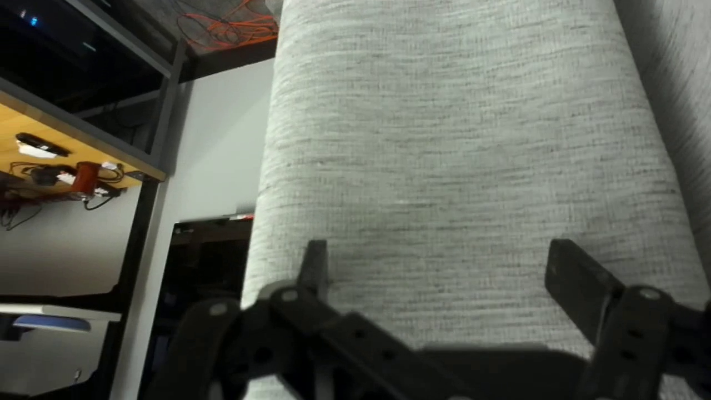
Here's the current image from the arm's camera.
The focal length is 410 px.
Weighing pixel (662,346) against pixel (93,219) for camera distance, the nearer is pixel (662,346).
From where the picture was taken, pixel (19,264) is about 2.3 m away.
In the depth comparison of pixel (145,104) and pixel (25,133), the closer one is pixel (25,133).
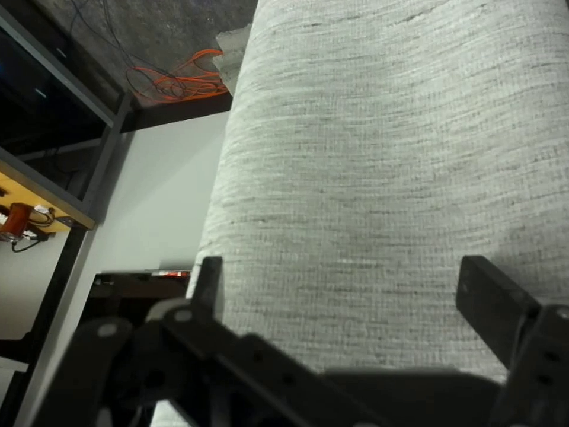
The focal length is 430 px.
Weighing pixel (512,316) against pixel (175,50) for camera distance, the nearer is pixel (512,316).
From where the picture was taken, pixel (140,21) is about 2.0 m away.
In the depth comparison of pixel (188,351) and pixel (34,344), the closer one is pixel (188,351).
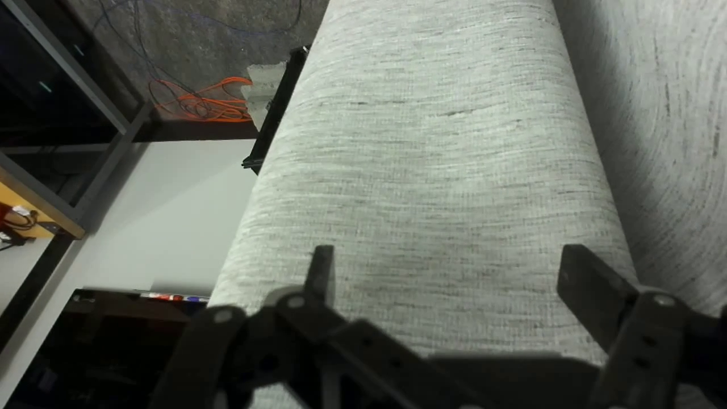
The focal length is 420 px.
Weighing pixel (267,69) against pixel (521,391) for camera distance, the nearer is pixel (521,391).
From where the picture was taken, pixel (216,38) is about 1.9 m away.
In the depth comparison of pixel (76,60) and pixel (385,371), the closer one is pixel (385,371).
